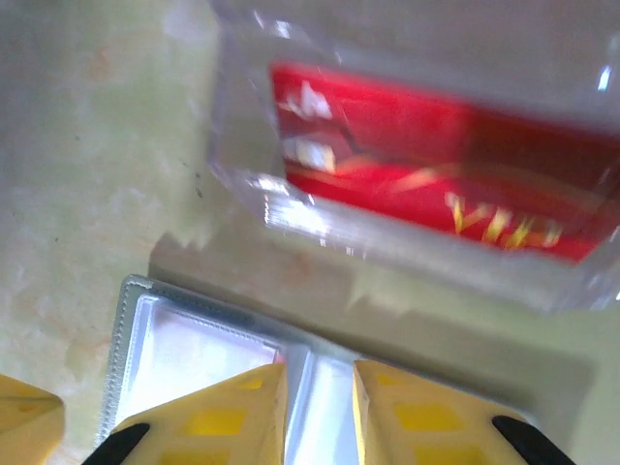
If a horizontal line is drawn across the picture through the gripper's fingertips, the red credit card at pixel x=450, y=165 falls above it.
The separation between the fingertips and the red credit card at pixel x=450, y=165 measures 6.1 cm.
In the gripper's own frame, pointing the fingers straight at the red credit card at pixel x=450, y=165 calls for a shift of 3.1 cm right and 4.9 cm up.
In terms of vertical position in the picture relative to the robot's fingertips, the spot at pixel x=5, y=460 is further down.
